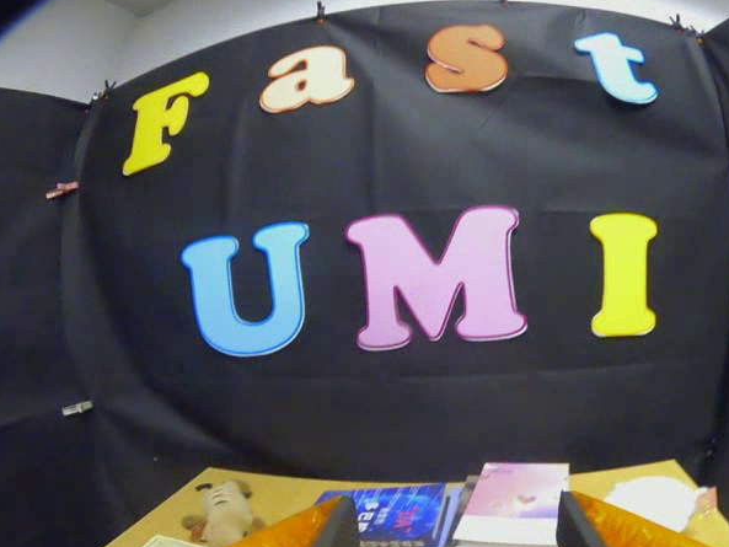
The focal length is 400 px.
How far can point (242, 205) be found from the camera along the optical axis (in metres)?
0.949

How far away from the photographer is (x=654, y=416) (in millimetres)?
702

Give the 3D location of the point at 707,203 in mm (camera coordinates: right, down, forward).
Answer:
(789, -244, 701)

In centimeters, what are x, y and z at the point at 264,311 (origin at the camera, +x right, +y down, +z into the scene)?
(-23.3, 9.3, 91.8)

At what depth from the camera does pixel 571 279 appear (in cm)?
77.3

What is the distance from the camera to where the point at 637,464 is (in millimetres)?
699

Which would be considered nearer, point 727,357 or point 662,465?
point 662,465

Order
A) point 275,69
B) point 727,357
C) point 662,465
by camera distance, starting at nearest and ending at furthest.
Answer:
point 662,465, point 727,357, point 275,69

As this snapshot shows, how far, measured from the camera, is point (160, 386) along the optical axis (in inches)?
39.59

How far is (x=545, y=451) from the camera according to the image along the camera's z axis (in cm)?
75.5

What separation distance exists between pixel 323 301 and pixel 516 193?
1.622 feet

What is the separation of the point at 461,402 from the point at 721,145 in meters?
1.018

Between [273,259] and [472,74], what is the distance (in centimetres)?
68.7

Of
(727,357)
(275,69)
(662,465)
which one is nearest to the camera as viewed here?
(662,465)

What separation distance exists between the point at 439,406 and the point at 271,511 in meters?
0.455

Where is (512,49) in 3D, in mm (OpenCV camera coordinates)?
(316, -675, 831)

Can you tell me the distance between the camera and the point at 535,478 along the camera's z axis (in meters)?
0.530

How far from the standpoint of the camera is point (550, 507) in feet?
1.436

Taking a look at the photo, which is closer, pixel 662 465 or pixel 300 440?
pixel 662 465

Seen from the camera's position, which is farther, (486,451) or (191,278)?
(191,278)

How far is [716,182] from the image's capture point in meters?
0.696

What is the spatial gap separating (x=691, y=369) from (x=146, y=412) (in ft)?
4.868

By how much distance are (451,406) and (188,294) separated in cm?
72.0
